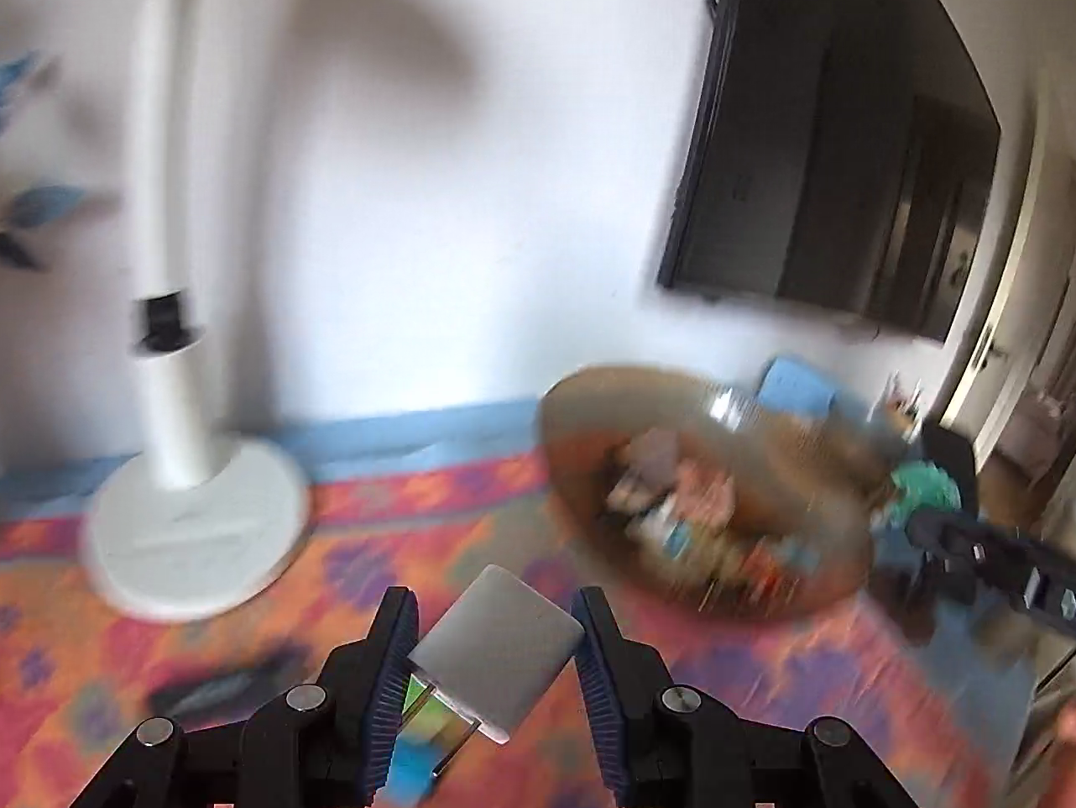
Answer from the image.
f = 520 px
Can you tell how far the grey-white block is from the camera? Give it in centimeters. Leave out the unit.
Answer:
9.8
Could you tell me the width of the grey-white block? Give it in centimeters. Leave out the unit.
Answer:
2.5
